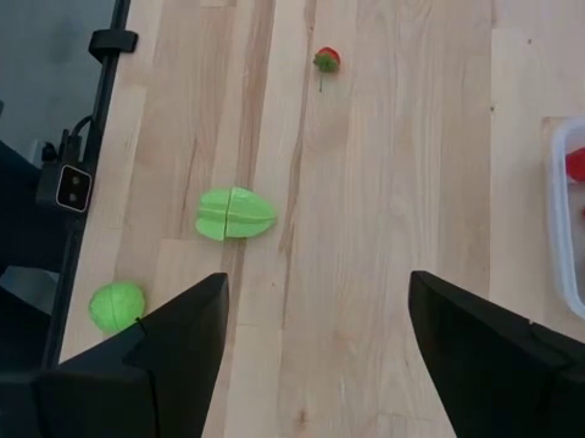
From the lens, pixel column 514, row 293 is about 36.6 cm away.
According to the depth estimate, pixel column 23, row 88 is 145.6 cm from the camera.
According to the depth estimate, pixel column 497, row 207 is 38.3 cm from the camera.
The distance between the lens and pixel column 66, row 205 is 39.3 cm.
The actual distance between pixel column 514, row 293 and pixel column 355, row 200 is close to 16.9 cm.
